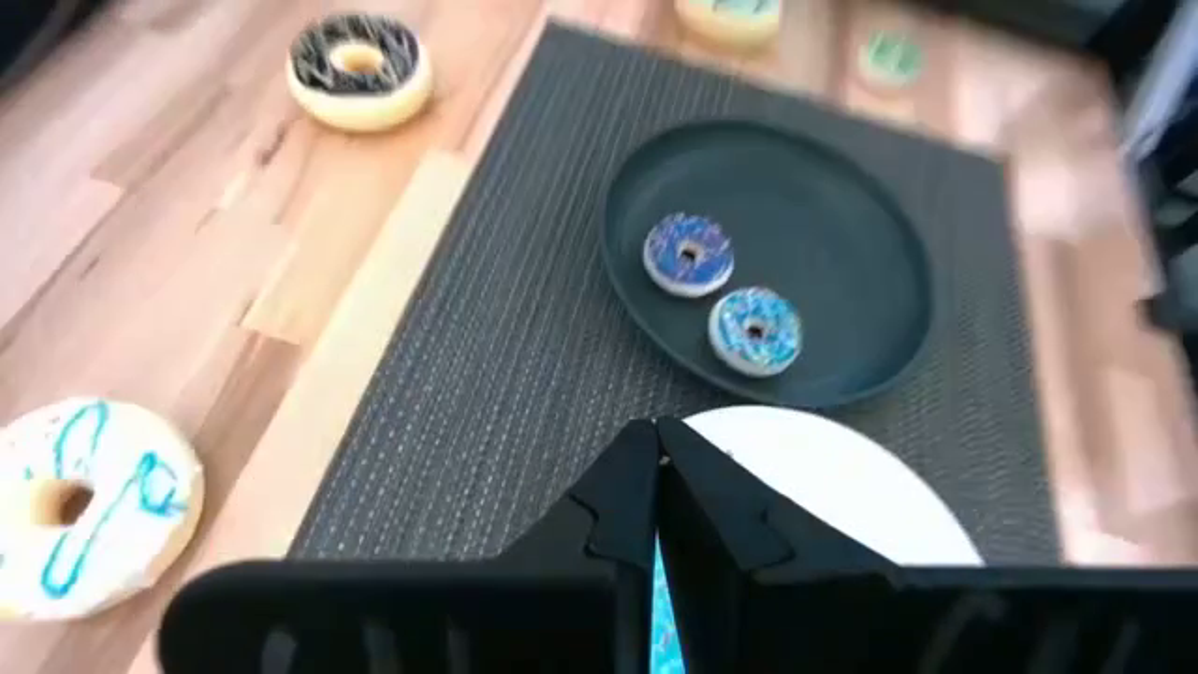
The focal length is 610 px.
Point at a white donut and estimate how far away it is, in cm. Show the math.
Position in the image: (88, 446)
Edge pixels: (102, 399), (102, 607)
Apparent span = 607 - 399 = 208 px
Actual span ~ 7.9 cm
Depth = focal length * actual span / apparent span = 610 * 7.9 / 208 = 23.2 cm
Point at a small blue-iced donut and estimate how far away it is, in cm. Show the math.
Position in the image: (687, 246)
Edge pixels: (657, 224), (719, 286)
Apparent span = sqrt((719 - 657)**2 + (286 - 224)**2) = 88 px
Actual span ~ 5.0 cm
Depth = focal length * actual span / apparent span = 610 * 5.0 / 88 = 34.7 cm
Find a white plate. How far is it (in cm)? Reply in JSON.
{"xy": [826, 467], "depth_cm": 29.5}
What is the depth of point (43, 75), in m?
0.348
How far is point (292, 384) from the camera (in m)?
0.285
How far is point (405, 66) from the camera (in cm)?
36.1
